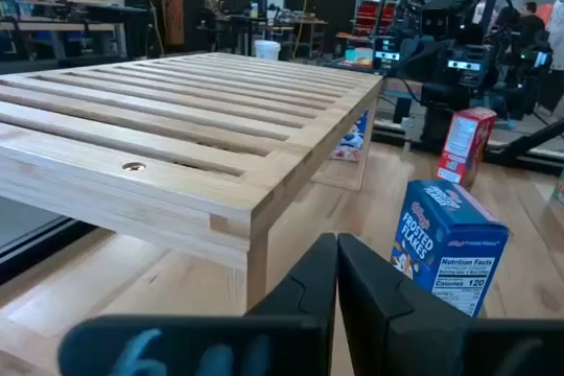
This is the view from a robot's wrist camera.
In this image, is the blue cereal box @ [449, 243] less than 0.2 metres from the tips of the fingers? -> yes
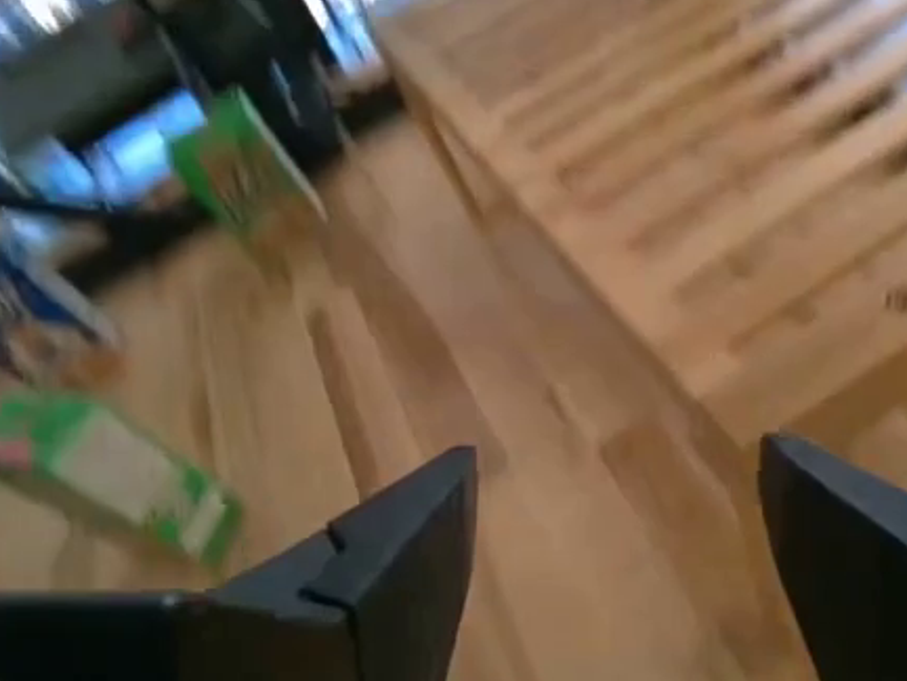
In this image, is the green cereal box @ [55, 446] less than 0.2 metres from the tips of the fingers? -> no
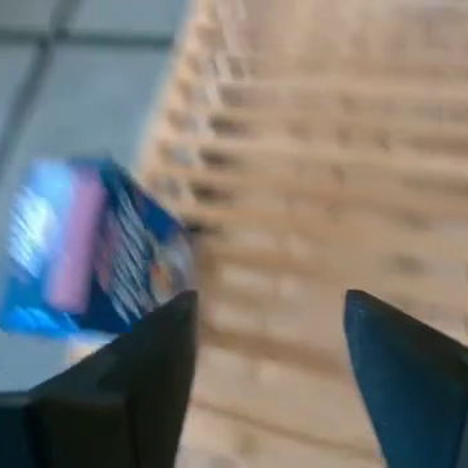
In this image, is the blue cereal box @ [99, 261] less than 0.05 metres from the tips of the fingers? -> no
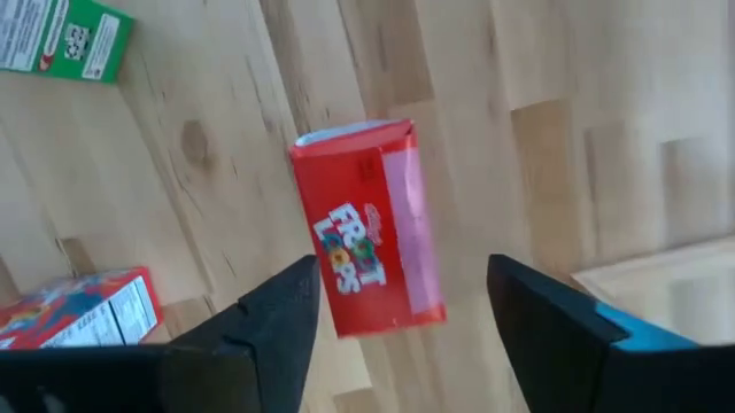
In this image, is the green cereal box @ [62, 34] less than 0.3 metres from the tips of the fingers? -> yes
